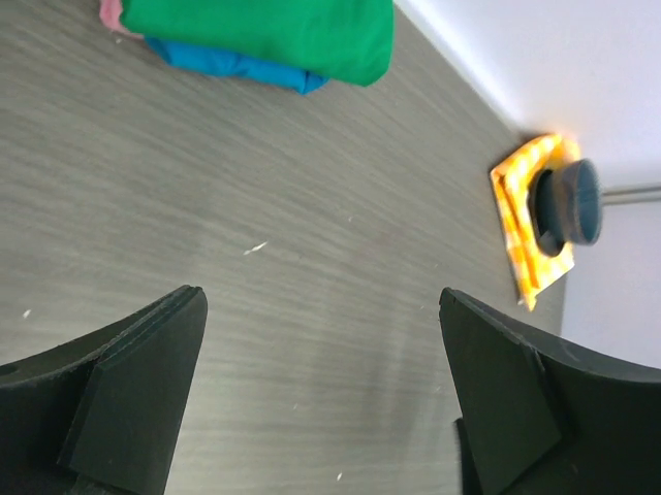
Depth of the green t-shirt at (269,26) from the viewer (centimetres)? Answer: 25.3
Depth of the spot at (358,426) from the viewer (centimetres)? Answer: 40.9
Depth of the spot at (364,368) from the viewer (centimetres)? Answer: 41.6
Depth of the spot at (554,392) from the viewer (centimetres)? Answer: 7.7
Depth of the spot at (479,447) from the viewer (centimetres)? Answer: 11.4
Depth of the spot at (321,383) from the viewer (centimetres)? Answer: 37.9
